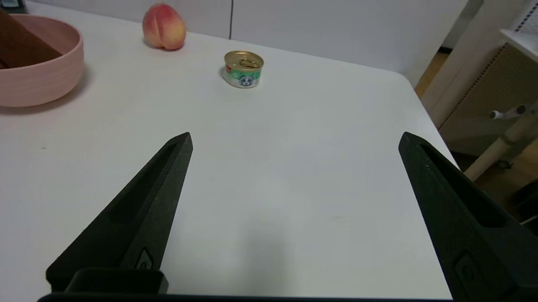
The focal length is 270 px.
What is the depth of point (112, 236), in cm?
6.8
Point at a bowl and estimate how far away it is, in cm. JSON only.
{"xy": [34, 84], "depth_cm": 30.6}
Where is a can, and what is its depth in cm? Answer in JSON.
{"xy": [241, 74], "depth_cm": 44.7}
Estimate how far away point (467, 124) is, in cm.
139.8
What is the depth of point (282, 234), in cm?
28.3
